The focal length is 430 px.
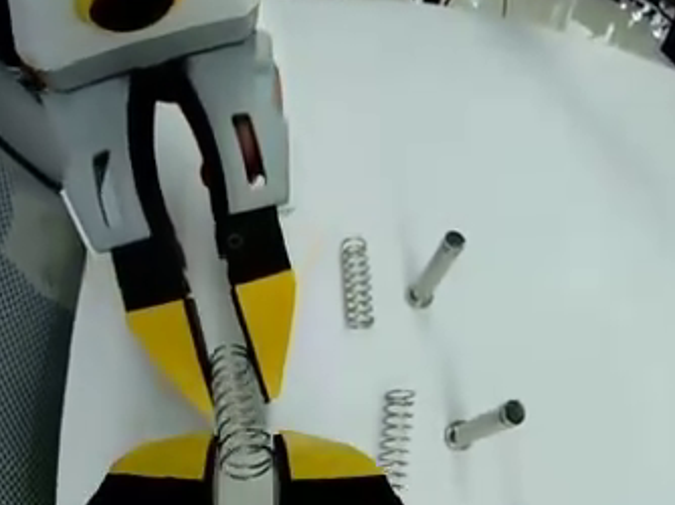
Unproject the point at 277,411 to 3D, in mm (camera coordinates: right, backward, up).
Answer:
(-27, -204, -80)

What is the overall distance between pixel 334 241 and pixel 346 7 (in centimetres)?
34.3

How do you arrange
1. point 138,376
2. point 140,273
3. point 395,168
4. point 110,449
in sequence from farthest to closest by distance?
point 395,168, point 138,376, point 110,449, point 140,273

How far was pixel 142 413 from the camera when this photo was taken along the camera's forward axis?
7.50 inches

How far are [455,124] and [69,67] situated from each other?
0.317 metres

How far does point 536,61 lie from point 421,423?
18.00 inches

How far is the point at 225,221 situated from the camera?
14.2 centimetres

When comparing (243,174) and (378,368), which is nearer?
(243,174)

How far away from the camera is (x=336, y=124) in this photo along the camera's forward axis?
0.328 meters

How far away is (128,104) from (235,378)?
0.102 meters

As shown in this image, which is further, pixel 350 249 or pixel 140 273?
pixel 350 249

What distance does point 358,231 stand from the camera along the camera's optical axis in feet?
0.897

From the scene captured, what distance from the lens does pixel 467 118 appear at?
36.1cm

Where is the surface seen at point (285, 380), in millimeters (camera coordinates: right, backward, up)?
(-25, -213, -66)

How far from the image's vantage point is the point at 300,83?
35.3 centimetres

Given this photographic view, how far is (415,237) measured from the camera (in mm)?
278

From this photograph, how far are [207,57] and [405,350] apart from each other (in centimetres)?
17.8

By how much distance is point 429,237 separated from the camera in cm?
27.9

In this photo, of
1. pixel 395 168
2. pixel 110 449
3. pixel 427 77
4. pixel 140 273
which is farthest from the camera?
pixel 427 77

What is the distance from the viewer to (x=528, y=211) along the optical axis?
0.310 metres

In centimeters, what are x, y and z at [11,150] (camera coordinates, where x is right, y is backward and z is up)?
(-18.0, -18.5, 6.0)

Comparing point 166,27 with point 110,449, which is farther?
point 110,449

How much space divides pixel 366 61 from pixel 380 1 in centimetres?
16.3
